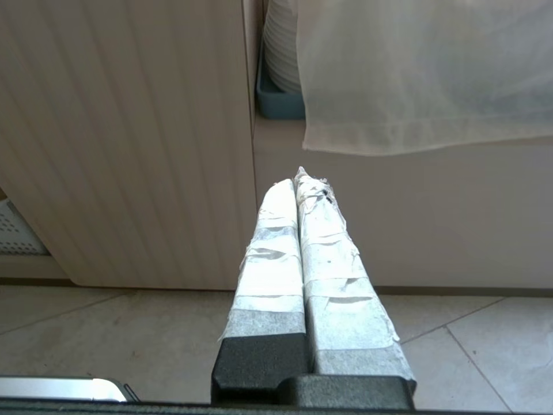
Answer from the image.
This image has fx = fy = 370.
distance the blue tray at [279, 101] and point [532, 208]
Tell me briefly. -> Roughly 427 millimetres in a straight line.
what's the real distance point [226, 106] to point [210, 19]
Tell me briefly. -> 102 millimetres
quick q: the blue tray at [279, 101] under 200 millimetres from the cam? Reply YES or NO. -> NO.
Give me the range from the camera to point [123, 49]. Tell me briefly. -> 396 millimetres from the camera.
